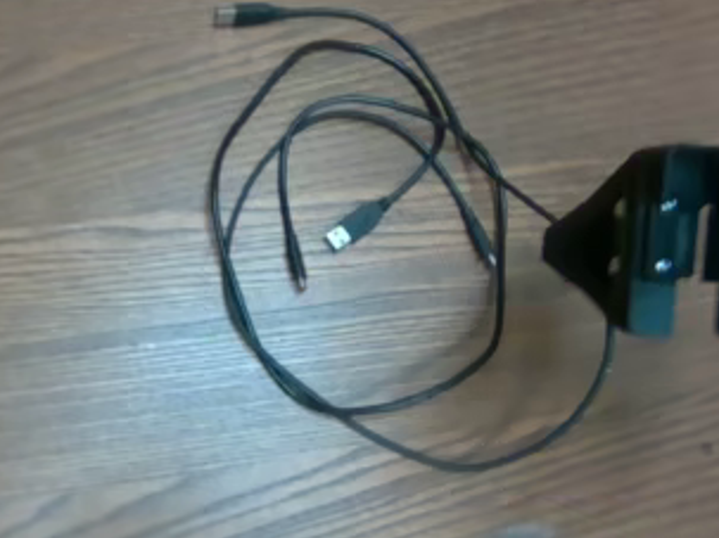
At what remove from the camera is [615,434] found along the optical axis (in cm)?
51.0

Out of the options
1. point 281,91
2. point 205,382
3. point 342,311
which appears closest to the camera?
point 205,382

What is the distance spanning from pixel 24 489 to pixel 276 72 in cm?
30.8

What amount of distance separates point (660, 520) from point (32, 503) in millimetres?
378

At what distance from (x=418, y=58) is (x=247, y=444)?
286 mm

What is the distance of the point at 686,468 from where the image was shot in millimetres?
516

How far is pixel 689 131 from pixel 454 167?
0.559ft

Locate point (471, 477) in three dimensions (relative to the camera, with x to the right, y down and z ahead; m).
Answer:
(0.065, 0.126, 0.480)

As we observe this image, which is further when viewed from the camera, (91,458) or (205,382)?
(205,382)

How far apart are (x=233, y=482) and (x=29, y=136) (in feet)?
0.83

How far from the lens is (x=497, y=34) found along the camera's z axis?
572 millimetres

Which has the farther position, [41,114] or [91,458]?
[41,114]

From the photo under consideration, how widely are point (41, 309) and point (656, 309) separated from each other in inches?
12.91

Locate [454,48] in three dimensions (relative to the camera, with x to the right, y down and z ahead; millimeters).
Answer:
(61, -151, 561)

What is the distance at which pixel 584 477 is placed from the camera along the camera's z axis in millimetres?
498

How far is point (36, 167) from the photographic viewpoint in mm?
465

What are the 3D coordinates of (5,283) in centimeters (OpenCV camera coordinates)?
(-21.5, 0.8, 44.0)

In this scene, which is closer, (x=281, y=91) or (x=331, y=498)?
(x=331, y=498)

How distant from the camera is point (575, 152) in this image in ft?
1.84

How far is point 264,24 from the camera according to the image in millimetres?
532

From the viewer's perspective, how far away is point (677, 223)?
0.29 metres

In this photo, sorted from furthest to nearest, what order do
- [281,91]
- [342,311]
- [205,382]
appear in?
[281,91]
[342,311]
[205,382]

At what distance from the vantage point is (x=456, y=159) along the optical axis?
1.763ft
